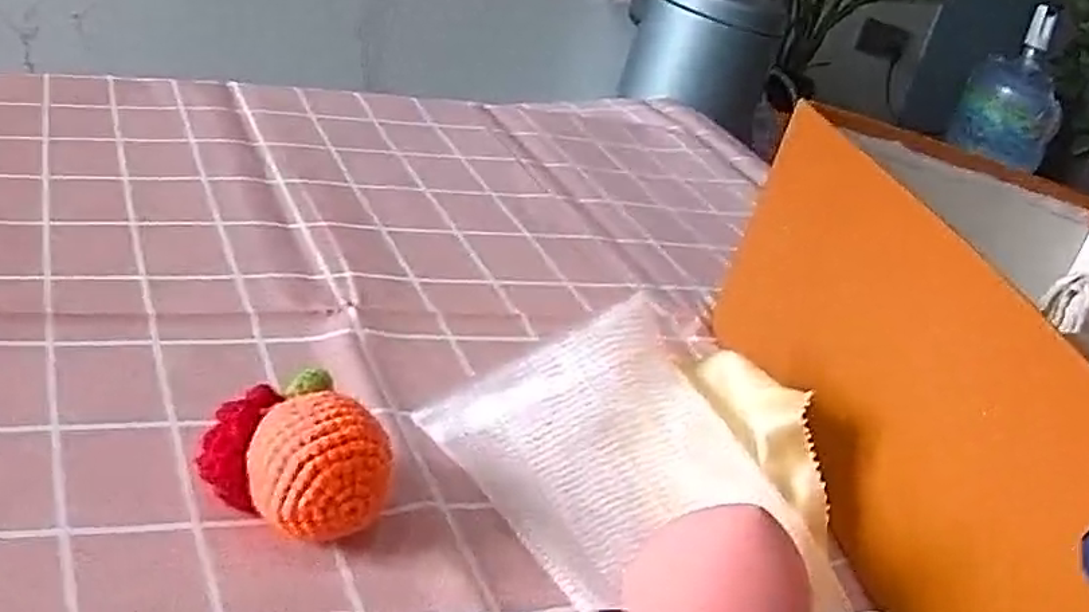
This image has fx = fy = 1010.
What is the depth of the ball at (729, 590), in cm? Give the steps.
Real size ~ 5.1 cm
Endpoints: (622, 590), (810, 590)
Size in the image = 810 - 622 = 188 px
Depth = focal length * real size / size in the image = 1010 * 5.1 / 188 = 27.4 cm
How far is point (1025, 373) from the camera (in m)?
0.27
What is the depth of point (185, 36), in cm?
145.1
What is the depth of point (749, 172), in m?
0.68
